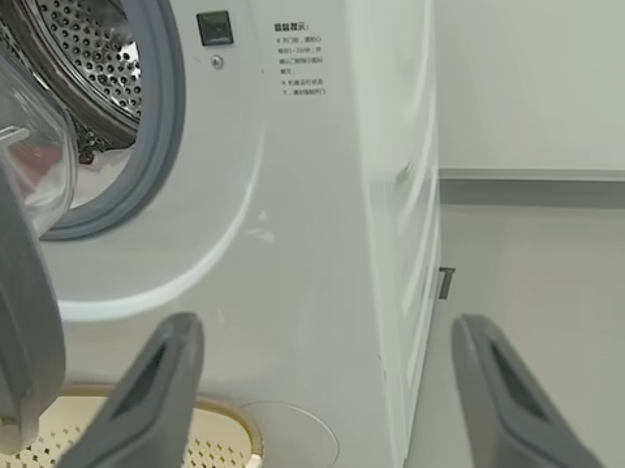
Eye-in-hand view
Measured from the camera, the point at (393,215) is 0.519 metres away.
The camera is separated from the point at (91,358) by 0.587 metres.
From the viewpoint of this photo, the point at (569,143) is 0.992 metres away.
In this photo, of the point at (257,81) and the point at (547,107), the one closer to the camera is the point at (257,81).
